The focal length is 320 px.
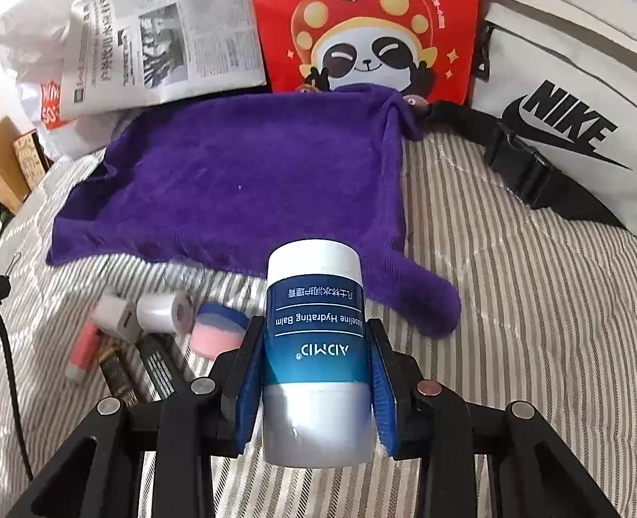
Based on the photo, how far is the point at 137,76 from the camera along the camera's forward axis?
0.300 m

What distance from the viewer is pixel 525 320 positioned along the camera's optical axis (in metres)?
0.181

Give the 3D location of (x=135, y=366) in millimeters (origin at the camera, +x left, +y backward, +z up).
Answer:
(131, -193, -79)

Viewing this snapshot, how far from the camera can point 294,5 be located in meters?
0.245

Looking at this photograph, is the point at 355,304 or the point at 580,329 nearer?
the point at 355,304

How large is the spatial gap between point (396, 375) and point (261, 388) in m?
0.042

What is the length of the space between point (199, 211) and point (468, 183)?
0.803ft

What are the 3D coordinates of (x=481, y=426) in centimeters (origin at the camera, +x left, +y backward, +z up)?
(-4.1, -6.5, -4.3)

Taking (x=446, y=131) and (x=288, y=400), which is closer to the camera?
(x=288, y=400)

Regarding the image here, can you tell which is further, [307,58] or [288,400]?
[307,58]

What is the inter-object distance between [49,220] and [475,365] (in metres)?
0.498

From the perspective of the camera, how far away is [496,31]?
216 millimetres

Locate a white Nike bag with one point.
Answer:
(584, 127)

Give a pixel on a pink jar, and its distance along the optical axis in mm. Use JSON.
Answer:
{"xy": [217, 334], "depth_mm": 186}

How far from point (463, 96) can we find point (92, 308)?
0.426 metres

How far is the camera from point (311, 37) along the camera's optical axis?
0.271 meters

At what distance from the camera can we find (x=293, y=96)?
0.315 meters

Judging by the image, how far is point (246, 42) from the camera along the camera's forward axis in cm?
28.7

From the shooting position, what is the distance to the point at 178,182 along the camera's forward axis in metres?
0.299

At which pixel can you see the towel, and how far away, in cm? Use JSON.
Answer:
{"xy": [248, 178], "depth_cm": 28.7}
